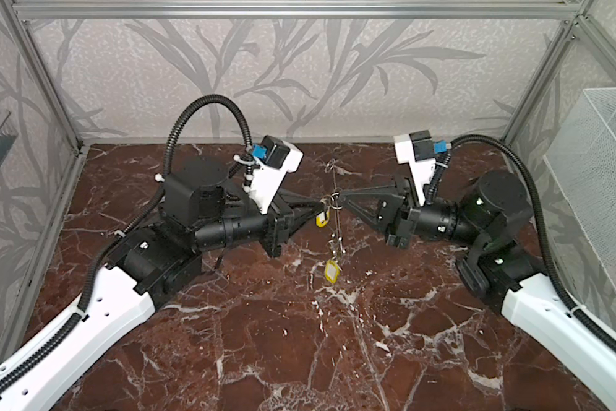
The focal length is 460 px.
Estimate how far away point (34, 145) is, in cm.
109.5
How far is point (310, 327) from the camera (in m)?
0.91
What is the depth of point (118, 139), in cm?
126.7
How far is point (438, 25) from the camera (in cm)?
103.2
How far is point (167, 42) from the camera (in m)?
1.05
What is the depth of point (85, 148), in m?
1.25
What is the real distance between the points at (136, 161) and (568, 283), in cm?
107.8
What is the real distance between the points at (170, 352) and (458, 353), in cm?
55.5
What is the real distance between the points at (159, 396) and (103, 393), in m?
0.10
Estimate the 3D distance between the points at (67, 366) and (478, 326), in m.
0.78
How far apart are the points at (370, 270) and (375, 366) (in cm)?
20.2
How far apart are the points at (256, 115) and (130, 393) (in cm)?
72.7
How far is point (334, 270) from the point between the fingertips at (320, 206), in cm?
9.5
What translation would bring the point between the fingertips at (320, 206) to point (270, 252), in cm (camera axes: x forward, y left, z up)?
-6.4, 7.0, -5.6
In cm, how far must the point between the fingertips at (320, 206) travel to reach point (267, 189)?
11.1
